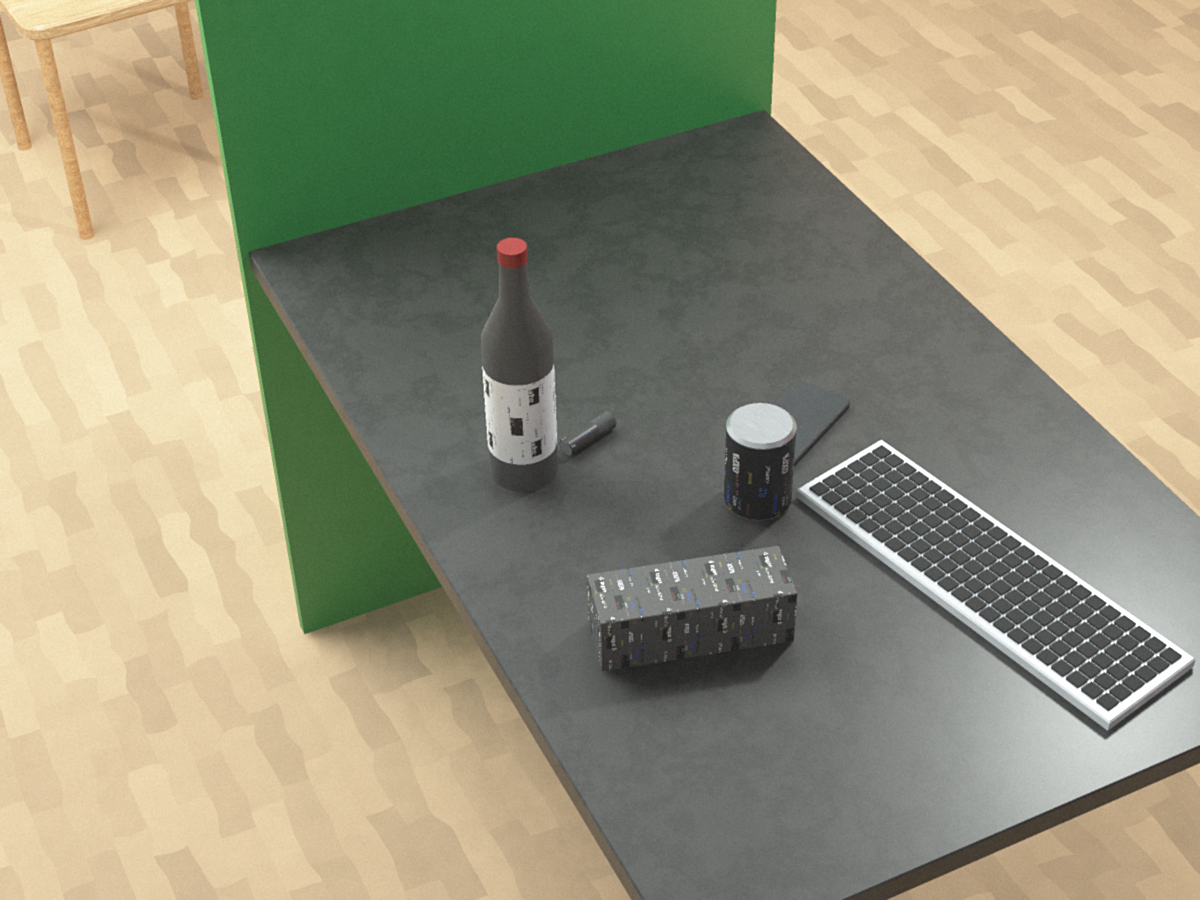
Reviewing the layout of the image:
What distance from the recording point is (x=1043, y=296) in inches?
140.26

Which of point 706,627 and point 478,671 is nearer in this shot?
point 706,627

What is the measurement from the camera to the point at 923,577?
1.997m

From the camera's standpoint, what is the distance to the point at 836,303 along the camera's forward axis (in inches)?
93.69

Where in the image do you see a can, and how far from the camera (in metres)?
[759,461], 2.026 metres

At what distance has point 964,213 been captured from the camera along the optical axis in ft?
12.372

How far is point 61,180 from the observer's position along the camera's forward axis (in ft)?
12.830

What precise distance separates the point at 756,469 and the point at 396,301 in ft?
1.936

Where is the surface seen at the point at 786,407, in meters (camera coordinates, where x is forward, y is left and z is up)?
(2.217, -0.214, 0.049)

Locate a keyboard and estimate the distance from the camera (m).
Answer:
(998, 584), 1.984 m

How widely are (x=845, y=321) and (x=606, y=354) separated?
0.297 metres

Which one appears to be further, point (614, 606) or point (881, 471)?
point (881, 471)

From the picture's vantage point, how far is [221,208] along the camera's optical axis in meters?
3.825

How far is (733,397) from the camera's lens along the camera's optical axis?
2.245 meters

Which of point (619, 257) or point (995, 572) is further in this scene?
point (619, 257)

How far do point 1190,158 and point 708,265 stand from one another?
6.033 feet

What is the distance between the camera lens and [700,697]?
1.896 metres

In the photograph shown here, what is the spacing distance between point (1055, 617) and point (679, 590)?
38.4cm

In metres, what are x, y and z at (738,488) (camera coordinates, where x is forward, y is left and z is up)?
(2.062, -0.148, -0.041)
